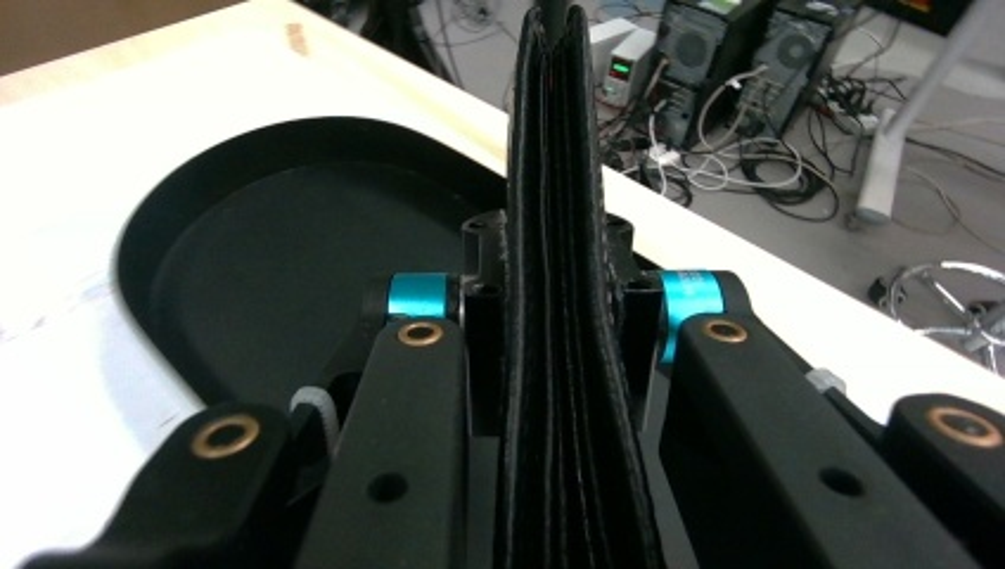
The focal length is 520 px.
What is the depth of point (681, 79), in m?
1.267
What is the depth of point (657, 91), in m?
1.325
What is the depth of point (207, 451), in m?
0.056
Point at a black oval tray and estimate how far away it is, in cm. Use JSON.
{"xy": [323, 205], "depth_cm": 26.6}
